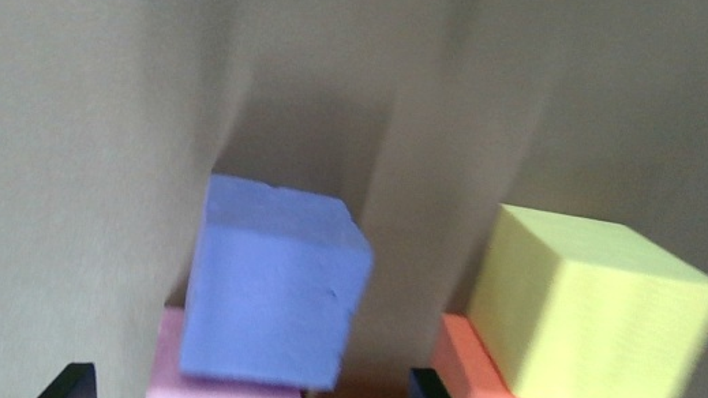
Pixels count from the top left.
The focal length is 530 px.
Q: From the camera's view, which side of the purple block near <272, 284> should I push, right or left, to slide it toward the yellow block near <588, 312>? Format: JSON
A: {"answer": "left"}
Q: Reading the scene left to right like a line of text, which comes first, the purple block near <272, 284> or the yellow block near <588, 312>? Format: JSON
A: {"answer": "the purple block"}
